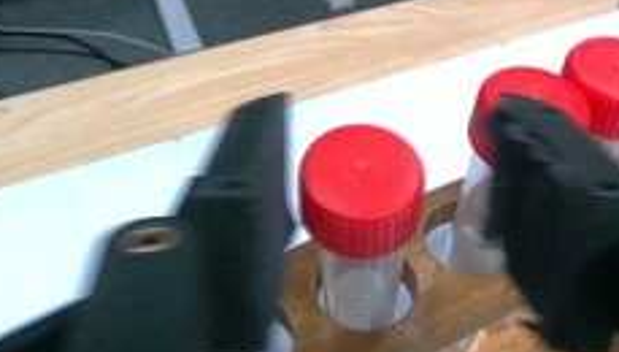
1. What distance is the point at [79, 180] from the camera at in centimeters? A rough figure will do. Reply in plain English.
The estimated depth of the point at [79, 180] from the camera is 28 cm.
2. Straight-line distance, the point at [141, 131] to the point at [485, 342] in centimeters? A rough figure will do. Reply in plain English.
distance from the point at [141, 131] to the point at [485, 342] is roughly 21 cm
3. Which has more distance from the camera: the point at [155, 74] or the point at [460, 166]? Reply in plain English.
Of the point at [460, 166] and the point at [155, 74], the camera is farther from the point at [155, 74].
4. Can you tell how far the point at [141, 131] is from the camera in centimeters? A rough figure will do. Reply in plain English.
Looking through the camera, the point at [141, 131] is about 33 cm away.
5. Check: the point at [458, 55] nearer than 80 cm to camera?
yes
6. Which has the larger depth value, the point at [485, 342] or the point at [544, 201]? Reply in plain English.
Of the point at [485, 342] and the point at [544, 201], the one with the larger depth is the point at [485, 342].
7. Q: distance between the point at [458, 55] and the point at [544, 201] in centimeters? A rough figure will do. Reply in plain English.
Going straight from the point at [458, 55] to the point at [544, 201] covers 31 cm.
